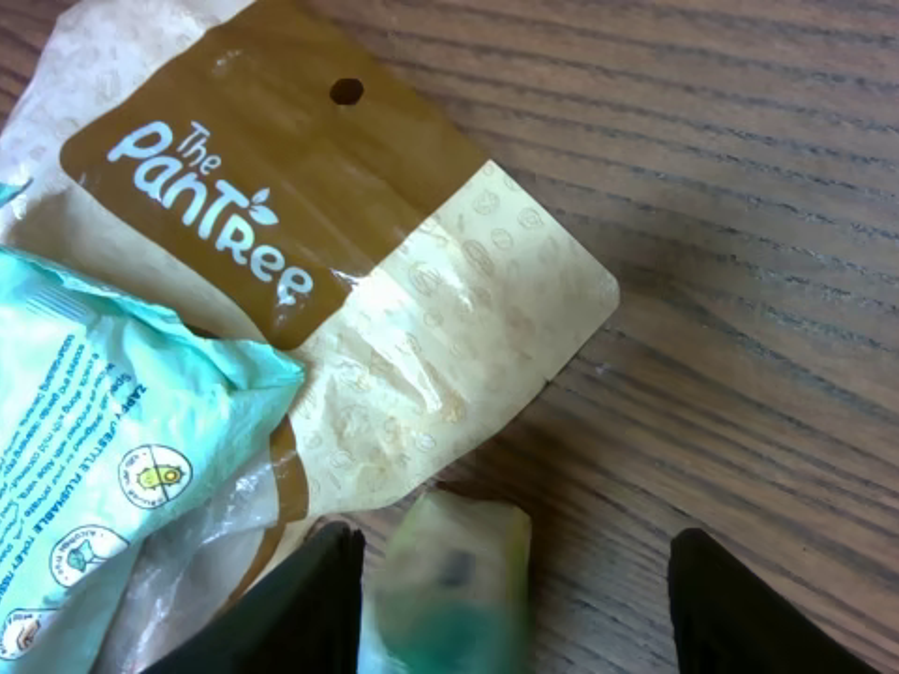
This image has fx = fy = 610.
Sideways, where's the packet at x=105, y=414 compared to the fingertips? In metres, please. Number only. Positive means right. -0.078
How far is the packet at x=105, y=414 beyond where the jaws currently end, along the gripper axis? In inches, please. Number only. 0.9
